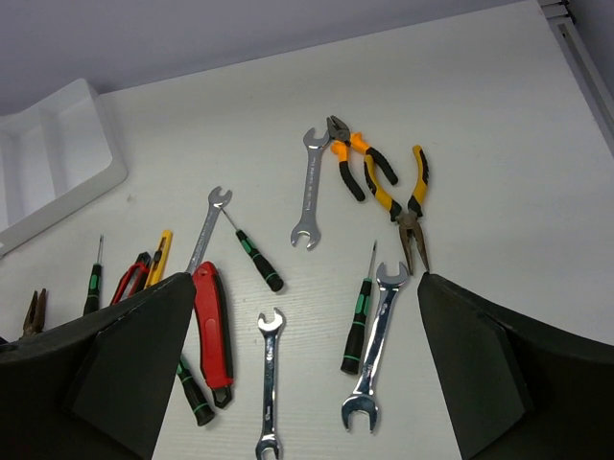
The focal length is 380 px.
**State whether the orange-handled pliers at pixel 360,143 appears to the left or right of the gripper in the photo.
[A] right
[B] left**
A

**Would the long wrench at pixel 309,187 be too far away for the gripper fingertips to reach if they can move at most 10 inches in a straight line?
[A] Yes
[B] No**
A

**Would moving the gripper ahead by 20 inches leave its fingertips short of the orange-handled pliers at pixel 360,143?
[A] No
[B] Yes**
A

